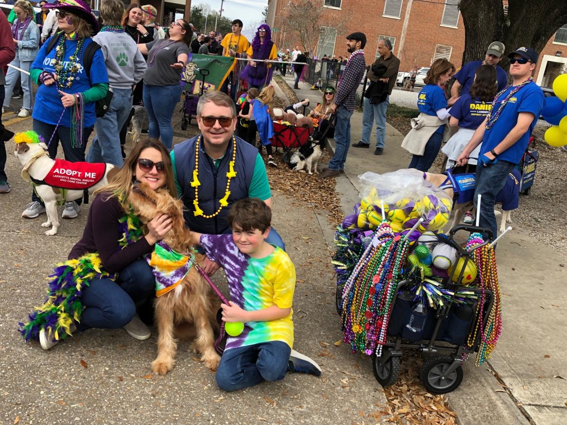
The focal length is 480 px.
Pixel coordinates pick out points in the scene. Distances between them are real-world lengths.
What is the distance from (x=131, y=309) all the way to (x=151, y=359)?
14.0 inches

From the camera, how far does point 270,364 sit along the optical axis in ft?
8.93

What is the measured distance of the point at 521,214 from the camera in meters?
6.92

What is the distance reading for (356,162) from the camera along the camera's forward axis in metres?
8.62

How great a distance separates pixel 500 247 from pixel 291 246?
2499 mm

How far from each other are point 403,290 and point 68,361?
79.8 inches

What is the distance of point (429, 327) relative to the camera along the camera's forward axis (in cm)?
289

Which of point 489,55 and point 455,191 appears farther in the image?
point 489,55

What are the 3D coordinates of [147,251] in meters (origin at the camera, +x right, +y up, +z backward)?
(-0.82, -0.24, -2.90)

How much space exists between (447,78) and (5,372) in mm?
5937

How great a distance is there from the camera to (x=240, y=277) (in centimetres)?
290

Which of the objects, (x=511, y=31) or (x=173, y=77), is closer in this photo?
(x=173, y=77)

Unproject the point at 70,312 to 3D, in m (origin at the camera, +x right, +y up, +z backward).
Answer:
(-1.26, -0.59, -2.84)

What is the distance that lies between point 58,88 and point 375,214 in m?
3.18

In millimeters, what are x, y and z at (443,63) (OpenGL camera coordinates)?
(2098, 1949, -6277)

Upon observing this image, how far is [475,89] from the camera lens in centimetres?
540

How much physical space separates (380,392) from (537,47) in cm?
923

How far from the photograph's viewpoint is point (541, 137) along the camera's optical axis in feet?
43.3

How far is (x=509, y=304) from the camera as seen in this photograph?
4215mm

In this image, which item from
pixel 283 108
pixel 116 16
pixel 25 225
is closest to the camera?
pixel 25 225

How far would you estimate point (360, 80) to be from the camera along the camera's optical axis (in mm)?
7383

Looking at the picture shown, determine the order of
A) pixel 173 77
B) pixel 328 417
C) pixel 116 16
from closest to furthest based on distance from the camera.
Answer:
1. pixel 328 417
2. pixel 116 16
3. pixel 173 77
